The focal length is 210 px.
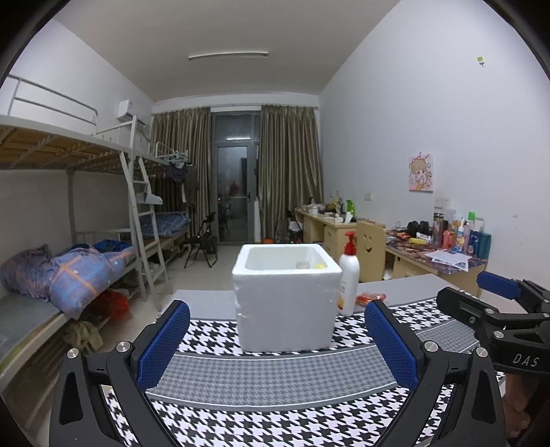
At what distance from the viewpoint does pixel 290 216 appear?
335.2 centimetres

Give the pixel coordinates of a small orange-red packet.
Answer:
(370, 297)

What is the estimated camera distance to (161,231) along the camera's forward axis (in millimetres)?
2752

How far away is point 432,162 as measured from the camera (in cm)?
120.9

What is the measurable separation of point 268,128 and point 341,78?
5.387 ft

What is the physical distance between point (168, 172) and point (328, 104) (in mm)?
2863

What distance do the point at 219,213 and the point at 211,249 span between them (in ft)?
2.77

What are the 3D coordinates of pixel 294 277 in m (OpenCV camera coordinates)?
(0.027, 0.057, 0.313)

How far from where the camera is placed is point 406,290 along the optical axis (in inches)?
21.99

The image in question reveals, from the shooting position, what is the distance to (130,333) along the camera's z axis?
4.124 ft

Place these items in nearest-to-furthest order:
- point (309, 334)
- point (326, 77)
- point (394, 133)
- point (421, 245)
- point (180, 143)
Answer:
1. point (309, 334)
2. point (421, 245)
3. point (394, 133)
4. point (326, 77)
5. point (180, 143)

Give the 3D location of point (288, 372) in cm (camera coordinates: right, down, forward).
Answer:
(1.9, 21.6, 29.6)

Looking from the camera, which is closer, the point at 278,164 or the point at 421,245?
the point at 421,245

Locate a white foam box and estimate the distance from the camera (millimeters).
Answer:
(287,299), 320 millimeters

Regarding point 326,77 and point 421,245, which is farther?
point 326,77

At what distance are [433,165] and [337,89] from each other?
2364 millimetres

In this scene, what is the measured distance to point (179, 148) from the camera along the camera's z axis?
3399mm

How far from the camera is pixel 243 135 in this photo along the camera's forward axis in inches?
145.49

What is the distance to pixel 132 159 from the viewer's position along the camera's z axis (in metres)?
1.51
